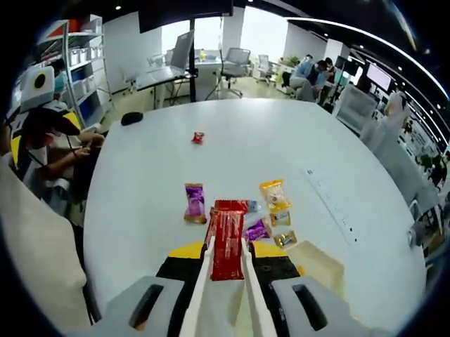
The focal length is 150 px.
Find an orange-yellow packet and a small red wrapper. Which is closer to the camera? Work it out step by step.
Orange-yellow packet: pixel (272, 191), depth: about 29.6 cm
Small red wrapper: pixel (197, 140), depth: about 39.9 cm
Depths: 29.6 < 39.9
Answer: orange-yellow packet
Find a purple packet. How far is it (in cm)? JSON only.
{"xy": [194, 214], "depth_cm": 25.1}
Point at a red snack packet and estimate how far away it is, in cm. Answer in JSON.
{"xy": [230, 220], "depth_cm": 14.2}
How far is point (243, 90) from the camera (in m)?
2.911
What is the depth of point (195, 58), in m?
1.729
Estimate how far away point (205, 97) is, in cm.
220.3
